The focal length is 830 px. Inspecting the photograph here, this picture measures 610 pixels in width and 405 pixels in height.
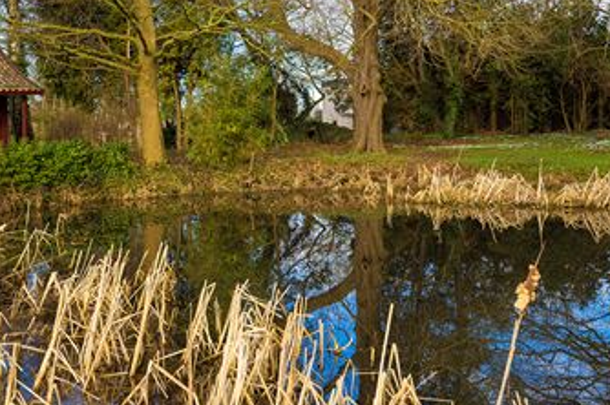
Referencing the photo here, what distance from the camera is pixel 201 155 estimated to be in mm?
18741

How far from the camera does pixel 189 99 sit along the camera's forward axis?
64.5 feet

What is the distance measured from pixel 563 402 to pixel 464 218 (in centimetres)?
922

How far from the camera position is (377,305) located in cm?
861

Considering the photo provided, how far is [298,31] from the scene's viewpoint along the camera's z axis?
906 inches

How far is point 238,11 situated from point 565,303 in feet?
43.9

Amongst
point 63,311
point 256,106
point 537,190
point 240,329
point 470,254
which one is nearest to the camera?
point 240,329

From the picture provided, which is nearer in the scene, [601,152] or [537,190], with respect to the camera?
[537,190]

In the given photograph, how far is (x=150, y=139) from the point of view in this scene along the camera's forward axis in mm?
19741

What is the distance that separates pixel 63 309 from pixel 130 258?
17.4 feet

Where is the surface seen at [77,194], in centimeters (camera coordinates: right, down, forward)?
(-468, -17, 1684)

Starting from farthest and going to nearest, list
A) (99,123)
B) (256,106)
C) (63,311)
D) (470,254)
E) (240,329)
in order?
(99,123), (256,106), (470,254), (63,311), (240,329)

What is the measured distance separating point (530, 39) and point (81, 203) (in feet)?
38.0

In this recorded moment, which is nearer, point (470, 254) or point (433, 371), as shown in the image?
point (433, 371)

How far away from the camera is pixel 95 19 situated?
1018 inches

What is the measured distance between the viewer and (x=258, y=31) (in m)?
20.9

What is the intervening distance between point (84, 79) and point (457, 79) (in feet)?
47.5

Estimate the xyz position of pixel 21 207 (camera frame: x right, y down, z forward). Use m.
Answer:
(-5.58, 0.09, 16.06)

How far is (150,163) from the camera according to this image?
63.4 ft

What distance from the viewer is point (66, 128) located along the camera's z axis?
2639cm

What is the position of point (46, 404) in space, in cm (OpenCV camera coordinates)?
(-155, 120, 500)

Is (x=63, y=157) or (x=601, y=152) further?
(x=601, y=152)

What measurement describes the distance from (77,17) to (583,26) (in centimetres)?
2070
